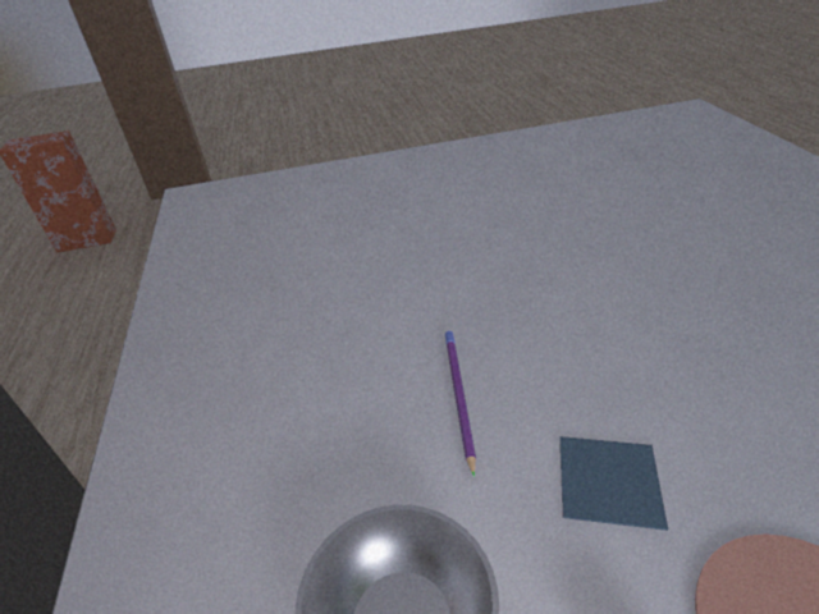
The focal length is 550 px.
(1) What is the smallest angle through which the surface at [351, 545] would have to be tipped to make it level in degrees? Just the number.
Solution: 64
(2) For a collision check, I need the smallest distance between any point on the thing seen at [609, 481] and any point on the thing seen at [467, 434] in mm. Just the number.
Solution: 51
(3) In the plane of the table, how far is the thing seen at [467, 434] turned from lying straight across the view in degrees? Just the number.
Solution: 87
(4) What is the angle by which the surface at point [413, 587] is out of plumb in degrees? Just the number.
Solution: 90
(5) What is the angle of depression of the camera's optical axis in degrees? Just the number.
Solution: 39
